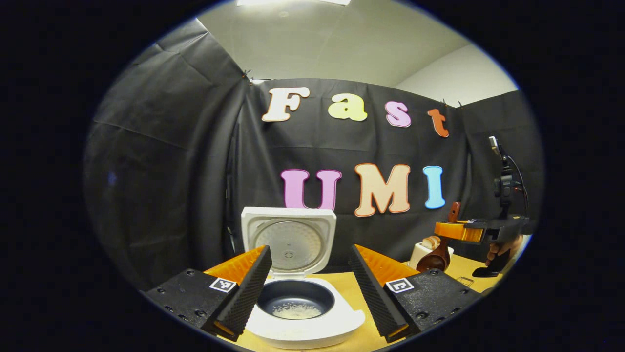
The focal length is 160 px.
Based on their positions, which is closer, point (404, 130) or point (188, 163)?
point (188, 163)

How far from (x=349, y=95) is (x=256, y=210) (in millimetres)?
894

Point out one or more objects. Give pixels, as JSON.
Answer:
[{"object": "open rice cooker", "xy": [298, 313]}]

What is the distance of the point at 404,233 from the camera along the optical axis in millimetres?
708

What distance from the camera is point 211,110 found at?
55.3cm

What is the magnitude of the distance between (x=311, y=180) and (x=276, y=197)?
0.207 m

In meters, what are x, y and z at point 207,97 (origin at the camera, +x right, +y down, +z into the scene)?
(-0.466, -0.409, 0.490)

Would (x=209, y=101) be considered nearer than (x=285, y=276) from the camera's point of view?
No

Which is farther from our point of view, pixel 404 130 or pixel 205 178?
pixel 404 130

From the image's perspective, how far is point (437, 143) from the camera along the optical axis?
30.37 inches

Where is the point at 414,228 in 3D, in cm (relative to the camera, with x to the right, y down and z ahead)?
(58.4, 32.6, 70.1)

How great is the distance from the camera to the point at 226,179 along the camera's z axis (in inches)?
27.84

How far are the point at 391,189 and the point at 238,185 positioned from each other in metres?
0.778

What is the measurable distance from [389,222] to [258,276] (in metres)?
0.798

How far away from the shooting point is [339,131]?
79.3 centimetres

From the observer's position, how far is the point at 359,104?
802mm

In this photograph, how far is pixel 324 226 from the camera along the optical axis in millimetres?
368

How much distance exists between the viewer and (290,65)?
98.9 centimetres
